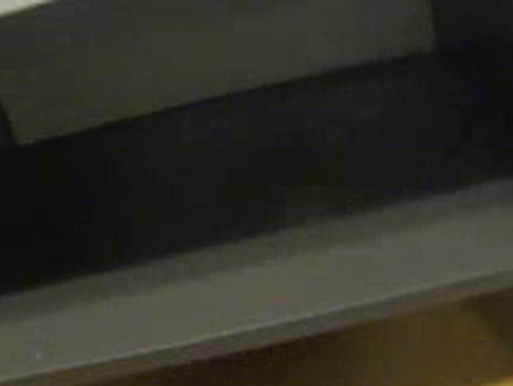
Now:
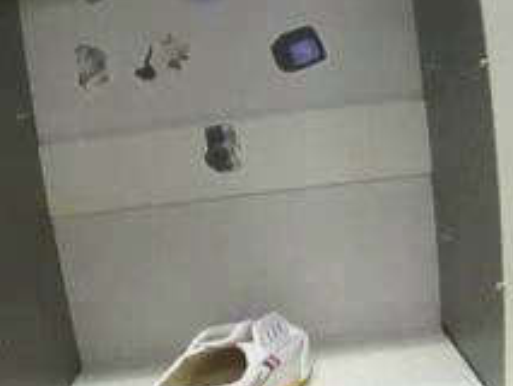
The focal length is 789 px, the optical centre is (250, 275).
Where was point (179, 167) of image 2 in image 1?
out of view
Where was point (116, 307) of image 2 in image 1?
out of view
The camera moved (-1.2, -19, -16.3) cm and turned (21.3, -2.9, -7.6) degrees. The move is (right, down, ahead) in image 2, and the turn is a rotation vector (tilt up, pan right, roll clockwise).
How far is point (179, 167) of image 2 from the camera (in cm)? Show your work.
Same point in image 1: out of view, so can't triangulate
Depth by eye ≈ 71.0 cm
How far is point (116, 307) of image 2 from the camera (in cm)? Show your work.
Same point in image 1: out of view, so can't triangulate
Depth by eye ≈ 74.9 cm
